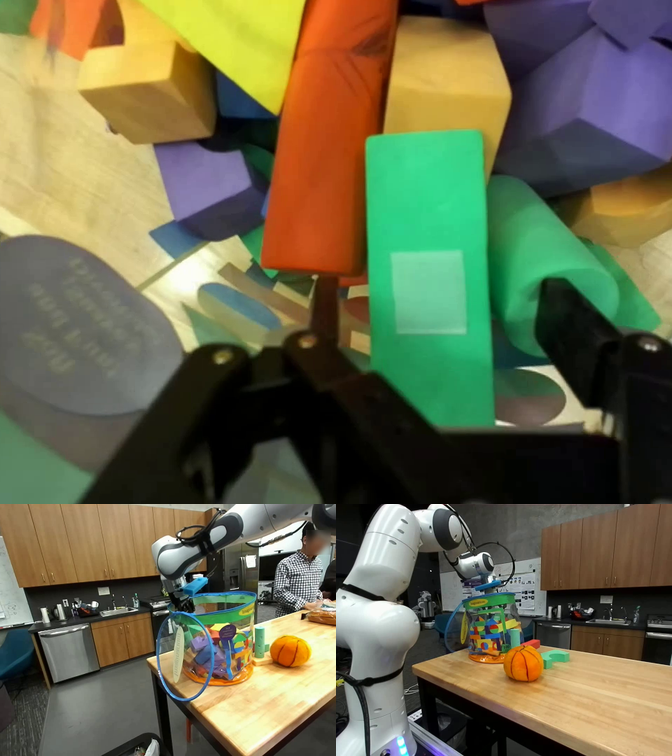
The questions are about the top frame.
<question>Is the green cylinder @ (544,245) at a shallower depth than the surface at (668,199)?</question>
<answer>yep</answer>
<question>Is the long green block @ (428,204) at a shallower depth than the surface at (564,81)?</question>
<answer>yep</answer>
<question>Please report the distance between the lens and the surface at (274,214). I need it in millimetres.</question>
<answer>177</answer>
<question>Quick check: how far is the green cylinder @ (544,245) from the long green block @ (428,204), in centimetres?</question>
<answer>4.0</answer>
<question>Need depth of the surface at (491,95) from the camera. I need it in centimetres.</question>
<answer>15.7</answer>
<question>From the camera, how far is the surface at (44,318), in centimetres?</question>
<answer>14.0</answer>
